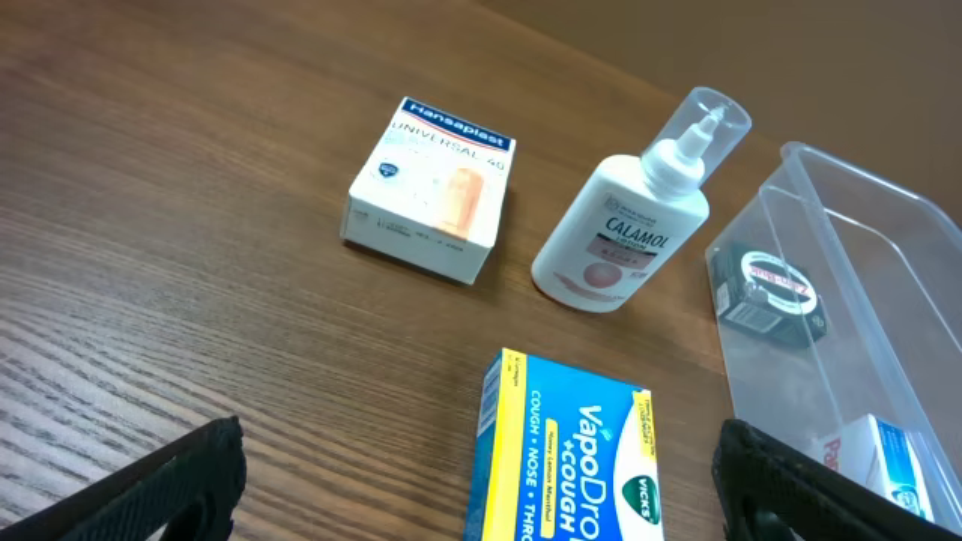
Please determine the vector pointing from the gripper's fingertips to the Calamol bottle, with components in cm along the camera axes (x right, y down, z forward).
7.7, -6.3, 14.3
